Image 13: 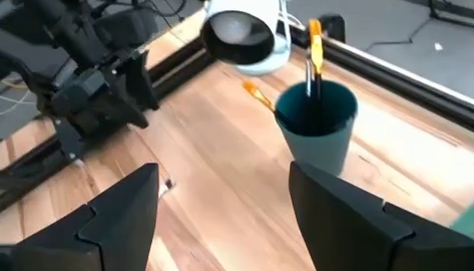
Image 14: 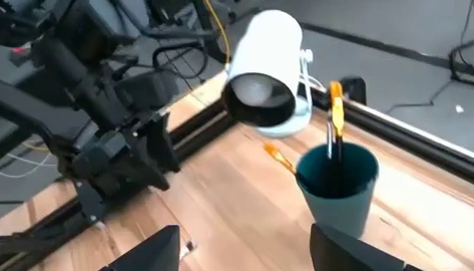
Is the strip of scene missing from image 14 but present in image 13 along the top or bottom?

bottom

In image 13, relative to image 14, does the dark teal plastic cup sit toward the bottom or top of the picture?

top

